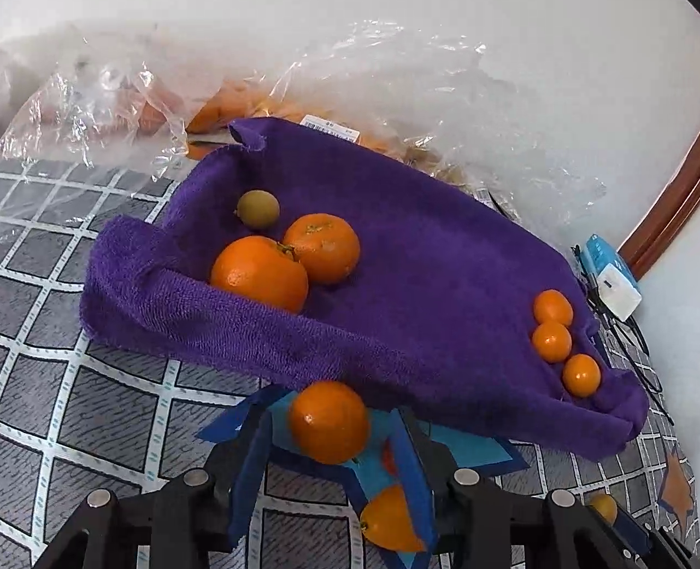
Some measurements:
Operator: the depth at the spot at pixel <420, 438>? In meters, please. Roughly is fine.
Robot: About 0.09 m.
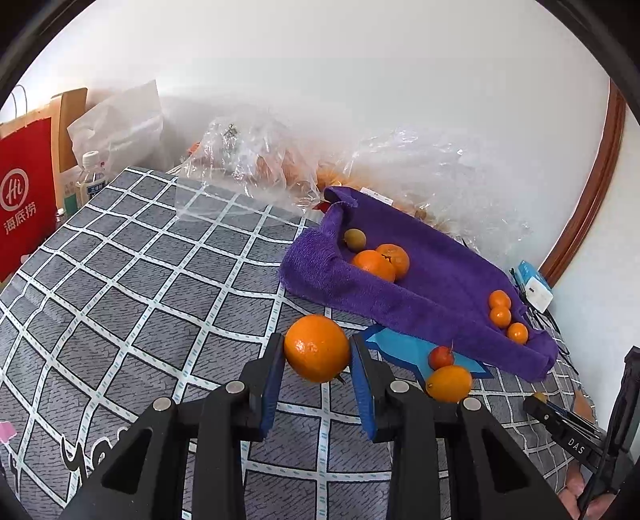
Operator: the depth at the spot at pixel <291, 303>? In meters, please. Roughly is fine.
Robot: About 0.18 m.
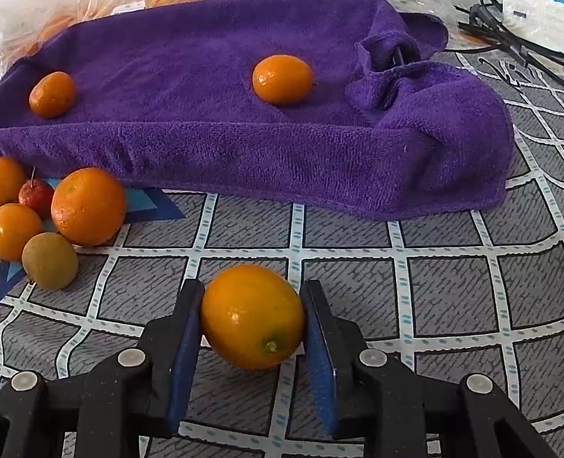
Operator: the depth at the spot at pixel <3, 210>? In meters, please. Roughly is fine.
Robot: About 0.15 m.
